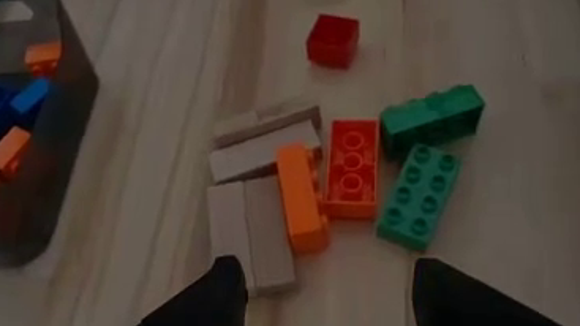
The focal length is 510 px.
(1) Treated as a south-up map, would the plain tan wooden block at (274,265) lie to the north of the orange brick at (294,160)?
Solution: Yes.
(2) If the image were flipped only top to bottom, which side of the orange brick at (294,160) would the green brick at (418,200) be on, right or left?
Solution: Right.
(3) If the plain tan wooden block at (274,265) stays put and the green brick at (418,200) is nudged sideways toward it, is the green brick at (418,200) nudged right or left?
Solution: Left.
